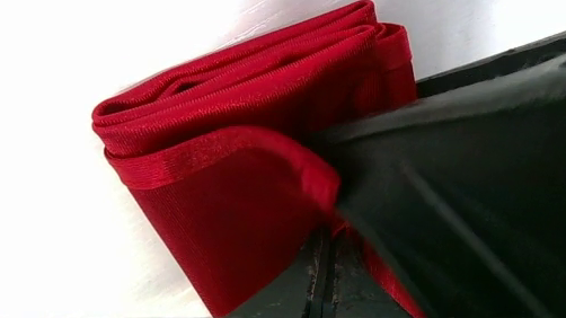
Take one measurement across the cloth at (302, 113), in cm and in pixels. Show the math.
Physical size ≈ 8.4 cm
Endpoints: (149, 218), (407, 43)
Size in the image = √((407 − 149)² + (218 − 43)²) = 312 px
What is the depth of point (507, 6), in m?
0.155
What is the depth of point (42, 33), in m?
0.099
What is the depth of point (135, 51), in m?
0.109
